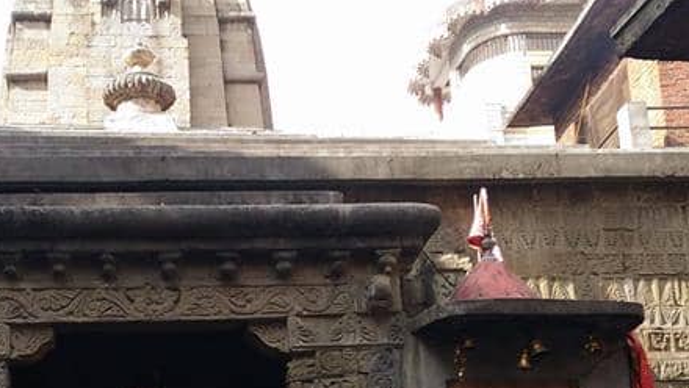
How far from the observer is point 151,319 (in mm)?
10939

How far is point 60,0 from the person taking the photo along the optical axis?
26.2 m

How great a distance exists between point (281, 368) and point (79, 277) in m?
2.97

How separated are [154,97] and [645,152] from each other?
8837mm

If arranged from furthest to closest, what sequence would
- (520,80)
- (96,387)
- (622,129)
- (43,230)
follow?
1. (520,80)
2. (622,129)
3. (96,387)
4. (43,230)

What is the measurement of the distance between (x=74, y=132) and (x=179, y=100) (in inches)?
353

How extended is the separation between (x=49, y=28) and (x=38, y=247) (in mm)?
16279

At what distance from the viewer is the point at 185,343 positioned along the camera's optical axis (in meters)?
13.6

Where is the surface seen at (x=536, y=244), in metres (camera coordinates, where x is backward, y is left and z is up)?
(-14.56, -2.06, -0.56)

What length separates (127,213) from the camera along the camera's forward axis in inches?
426

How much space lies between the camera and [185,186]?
45.2 feet

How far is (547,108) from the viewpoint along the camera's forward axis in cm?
2837

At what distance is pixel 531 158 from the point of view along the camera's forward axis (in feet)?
47.6

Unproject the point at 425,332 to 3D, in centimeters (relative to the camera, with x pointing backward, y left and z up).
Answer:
(-1131, -68, -118)

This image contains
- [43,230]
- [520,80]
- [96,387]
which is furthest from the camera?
[520,80]

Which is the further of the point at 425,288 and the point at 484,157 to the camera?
the point at 484,157

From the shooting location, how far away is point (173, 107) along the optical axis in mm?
24766

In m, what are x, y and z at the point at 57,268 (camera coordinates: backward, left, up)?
(-10.76, 2.39, -0.62)

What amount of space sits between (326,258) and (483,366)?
1630 mm

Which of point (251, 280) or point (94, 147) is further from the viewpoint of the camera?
point (94, 147)

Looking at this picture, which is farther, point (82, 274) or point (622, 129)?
point (622, 129)

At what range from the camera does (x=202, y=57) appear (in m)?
26.5

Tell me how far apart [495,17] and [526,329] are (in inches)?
1010
